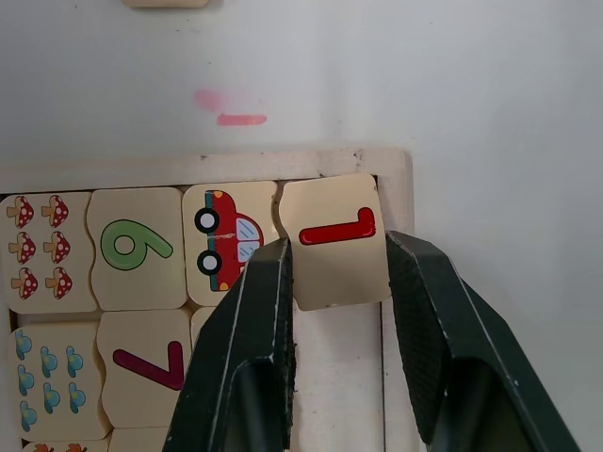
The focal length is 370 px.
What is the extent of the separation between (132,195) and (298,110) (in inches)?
2.14

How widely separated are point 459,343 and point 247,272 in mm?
45

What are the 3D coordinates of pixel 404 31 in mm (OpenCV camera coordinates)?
(30, -55, 105)

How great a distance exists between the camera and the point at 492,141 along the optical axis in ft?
0.345

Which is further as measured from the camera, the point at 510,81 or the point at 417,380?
the point at 510,81

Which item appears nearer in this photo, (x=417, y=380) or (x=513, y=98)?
(x=417, y=380)

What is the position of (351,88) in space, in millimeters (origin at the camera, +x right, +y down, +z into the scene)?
(15, -39, 106)

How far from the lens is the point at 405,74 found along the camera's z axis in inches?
4.14

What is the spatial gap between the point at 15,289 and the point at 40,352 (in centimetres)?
2.1

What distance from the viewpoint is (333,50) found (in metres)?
0.106

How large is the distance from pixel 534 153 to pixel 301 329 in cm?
8.4

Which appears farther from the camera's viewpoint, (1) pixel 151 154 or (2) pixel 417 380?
(1) pixel 151 154

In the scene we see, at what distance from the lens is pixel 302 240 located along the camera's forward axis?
10.0 cm

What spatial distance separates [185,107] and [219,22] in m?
0.027

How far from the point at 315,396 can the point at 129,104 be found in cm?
10.2

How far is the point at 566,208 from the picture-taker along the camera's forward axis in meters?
0.105

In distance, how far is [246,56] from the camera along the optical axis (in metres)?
0.107

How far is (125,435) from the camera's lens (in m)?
0.108

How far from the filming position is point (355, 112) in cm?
10.6

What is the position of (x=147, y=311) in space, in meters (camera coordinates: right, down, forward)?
(-0.045, 0.026, 0.107)

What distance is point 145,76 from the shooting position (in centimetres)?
10.8
